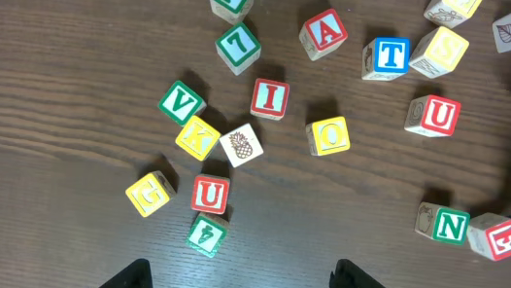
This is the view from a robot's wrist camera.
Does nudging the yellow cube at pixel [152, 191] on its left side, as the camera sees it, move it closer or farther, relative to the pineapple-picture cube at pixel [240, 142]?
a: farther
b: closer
b
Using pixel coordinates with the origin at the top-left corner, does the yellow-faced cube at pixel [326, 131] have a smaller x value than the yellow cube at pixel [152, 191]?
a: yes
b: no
b
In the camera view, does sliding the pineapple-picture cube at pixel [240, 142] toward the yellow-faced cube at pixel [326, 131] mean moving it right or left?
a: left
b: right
b
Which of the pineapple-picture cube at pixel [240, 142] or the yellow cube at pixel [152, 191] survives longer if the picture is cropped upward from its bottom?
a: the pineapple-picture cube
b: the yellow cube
a
